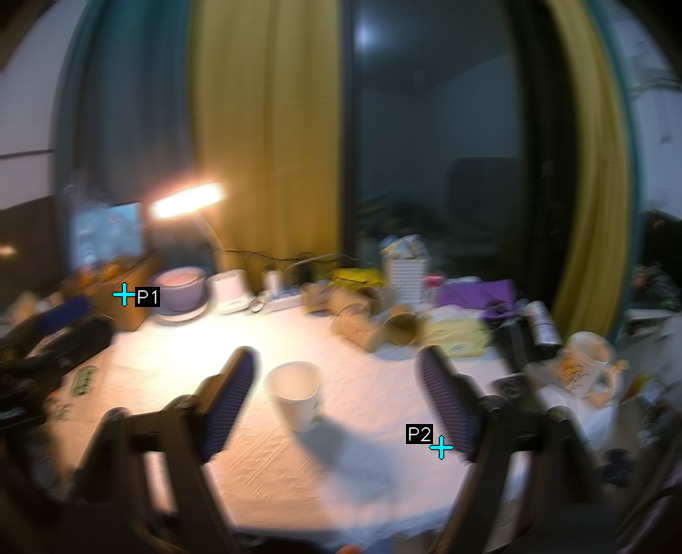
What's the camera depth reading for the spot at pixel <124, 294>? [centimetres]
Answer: 44.8 cm
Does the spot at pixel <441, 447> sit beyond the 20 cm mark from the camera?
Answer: yes
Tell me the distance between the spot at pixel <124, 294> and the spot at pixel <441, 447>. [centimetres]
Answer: 67.1 cm
